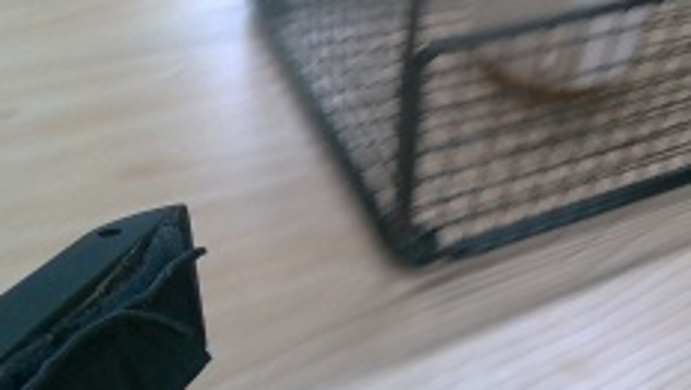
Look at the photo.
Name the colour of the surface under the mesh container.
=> The surface is a light beige wood colour.
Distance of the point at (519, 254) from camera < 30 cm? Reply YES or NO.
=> YES
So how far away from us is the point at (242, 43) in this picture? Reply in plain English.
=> I'd estimate 34.2 cm.
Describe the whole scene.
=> A dark wire mesh container stands on a light wood-grain surface, with something pale and brownish blurred inside it. Part of a black gripper reaches in from the lower left. The picture is blurry, especially around the container.
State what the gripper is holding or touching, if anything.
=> The gripper does not appear to be holding or touching anything.
